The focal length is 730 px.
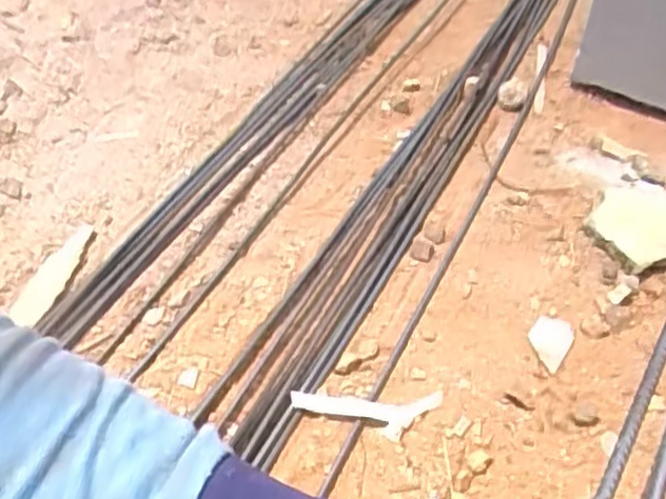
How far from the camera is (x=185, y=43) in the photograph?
1084 mm

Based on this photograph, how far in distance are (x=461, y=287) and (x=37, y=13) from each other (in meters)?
0.732

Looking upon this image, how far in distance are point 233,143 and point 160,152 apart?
91 millimetres

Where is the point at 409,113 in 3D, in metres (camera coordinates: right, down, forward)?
(0.106, -0.190, 1.017)

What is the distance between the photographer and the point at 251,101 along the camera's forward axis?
1003 mm

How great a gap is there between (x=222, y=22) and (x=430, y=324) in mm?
613

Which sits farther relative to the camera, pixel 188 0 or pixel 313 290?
pixel 188 0

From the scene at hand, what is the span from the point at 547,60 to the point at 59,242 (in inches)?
30.43

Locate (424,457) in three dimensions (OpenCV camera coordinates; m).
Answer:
(0.084, 0.192, 0.675)

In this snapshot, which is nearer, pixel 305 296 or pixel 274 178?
pixel 305 296

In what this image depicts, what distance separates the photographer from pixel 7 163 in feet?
2.892

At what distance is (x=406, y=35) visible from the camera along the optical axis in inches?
44.52

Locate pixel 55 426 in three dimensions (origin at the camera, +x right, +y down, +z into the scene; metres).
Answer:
(-0.094, 0.060, 0.252)

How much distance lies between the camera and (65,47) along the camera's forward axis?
3.355 feet

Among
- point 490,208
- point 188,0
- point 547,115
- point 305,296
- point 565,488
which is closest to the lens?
point 565,488

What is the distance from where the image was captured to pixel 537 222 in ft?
2.934

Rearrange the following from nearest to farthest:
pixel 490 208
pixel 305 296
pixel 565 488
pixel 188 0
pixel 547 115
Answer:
pixel 565 488
pixel 305 296
pixel 490 208
pixel 547 115
pixel 188 0

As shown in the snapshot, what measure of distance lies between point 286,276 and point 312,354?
0.103 m

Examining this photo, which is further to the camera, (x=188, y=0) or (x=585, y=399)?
(x=188, y=0)

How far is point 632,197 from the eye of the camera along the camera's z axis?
913mm

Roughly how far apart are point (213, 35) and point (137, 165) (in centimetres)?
30.1

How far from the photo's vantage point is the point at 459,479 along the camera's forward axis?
0.660 metres

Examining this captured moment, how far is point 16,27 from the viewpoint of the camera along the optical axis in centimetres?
104.6
